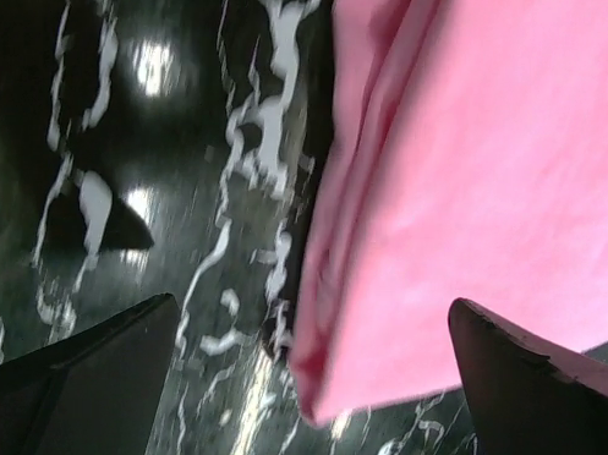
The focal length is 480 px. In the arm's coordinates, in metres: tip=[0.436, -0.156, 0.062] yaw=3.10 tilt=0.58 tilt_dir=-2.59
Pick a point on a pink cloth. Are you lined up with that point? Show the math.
Pink cloth: pixel (521, 104)
Where the gripper would land: (259, 244)
Gap right in the picture ≈ 0.088 m
Gap up in the picture ≈ 0.051 m
Picture right, in the arm's axes = (cos(yaw), sin(yaw)) = (cos(3.10), sin(3.10)) = (-0.999, 0.042)
Picture up, in the arm's axes = (-sin(yaw), cos(yaw)) = (-0.042, -0.999)
Move = gap right · picture right + gap up · picture up = 0.088 · (-0.999, 0.042) + 0.051 · (-0.042, -0.999) = (-0.090, -0.047) m
Target = tip + move = (0.436, -0.156) + (-0.090, -0.047) = (0.346, -0.203) m
Distance to move = √((-0.090)² + (-0.047)²) = 0.102 m
Lined up (within 0.02 m)? 0.102 ≥ 0.02, so no
